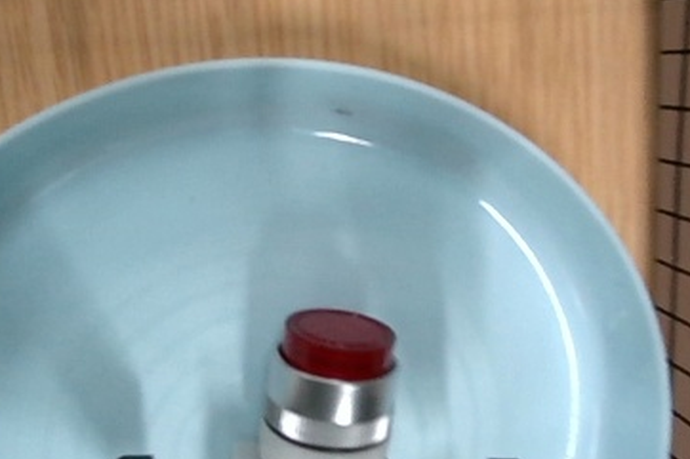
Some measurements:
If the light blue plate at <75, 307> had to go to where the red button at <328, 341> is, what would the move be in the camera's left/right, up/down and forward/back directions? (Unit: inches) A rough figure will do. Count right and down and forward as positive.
(2, 0, 0)
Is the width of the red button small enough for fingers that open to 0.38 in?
no
